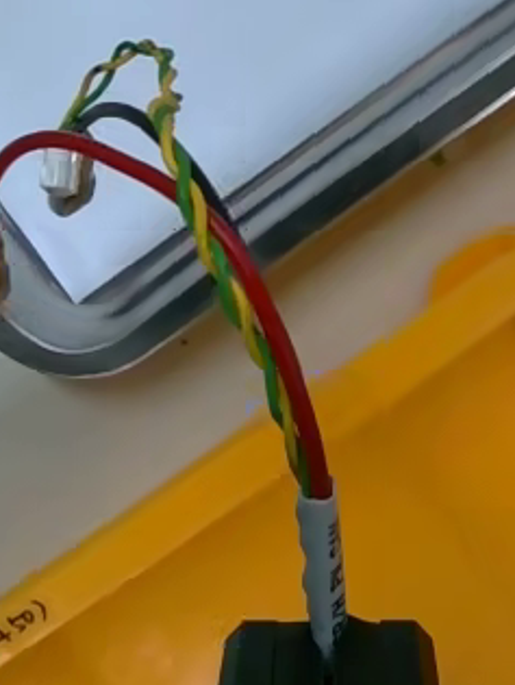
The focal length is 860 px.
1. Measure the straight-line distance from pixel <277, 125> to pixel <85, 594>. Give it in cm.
Looks like 15.9 cm.
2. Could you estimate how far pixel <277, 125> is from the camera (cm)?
Roughly 28.6 cm from the viewpoint.
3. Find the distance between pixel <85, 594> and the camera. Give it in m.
Looks like 0.271 m.
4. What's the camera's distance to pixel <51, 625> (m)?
Roughly 0.275 m from the viewpoint.
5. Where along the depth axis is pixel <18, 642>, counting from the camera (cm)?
27.8 cm or so.
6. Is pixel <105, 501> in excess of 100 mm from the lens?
yes
